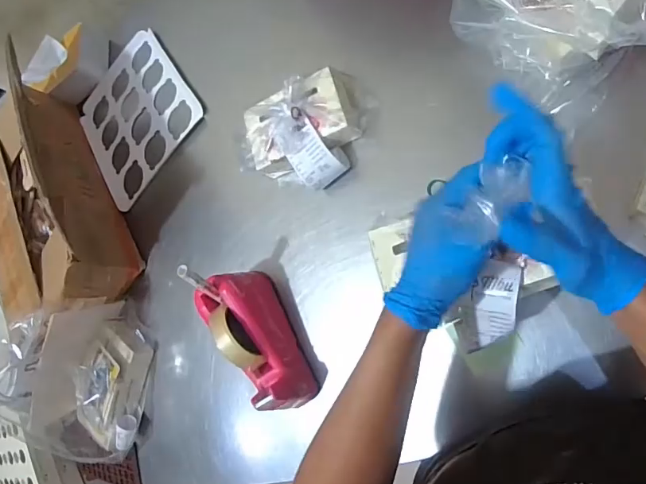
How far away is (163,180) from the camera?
2.874 ft

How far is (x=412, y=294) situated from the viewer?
38.5 cm

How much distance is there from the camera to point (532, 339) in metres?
0.566

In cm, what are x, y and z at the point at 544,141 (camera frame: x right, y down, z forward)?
(13.9, -6.5, 28.3)

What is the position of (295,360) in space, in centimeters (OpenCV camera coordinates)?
(-4.2, 16.1, 65.8)

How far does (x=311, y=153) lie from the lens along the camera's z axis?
667mm

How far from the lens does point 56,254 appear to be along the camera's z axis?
0.752m

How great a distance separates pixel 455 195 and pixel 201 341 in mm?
572

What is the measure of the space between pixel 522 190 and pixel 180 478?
0.767 m

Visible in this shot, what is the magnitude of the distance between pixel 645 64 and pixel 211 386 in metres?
0.849

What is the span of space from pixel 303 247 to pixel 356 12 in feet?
1.775

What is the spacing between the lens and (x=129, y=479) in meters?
0.844

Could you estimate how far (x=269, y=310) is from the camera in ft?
2.270

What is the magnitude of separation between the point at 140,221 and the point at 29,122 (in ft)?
0.985

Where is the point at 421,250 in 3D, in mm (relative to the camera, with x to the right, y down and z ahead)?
(79, 6, 384)

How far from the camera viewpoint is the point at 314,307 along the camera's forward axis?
705 millimetres

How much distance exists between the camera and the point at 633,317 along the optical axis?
0.295m
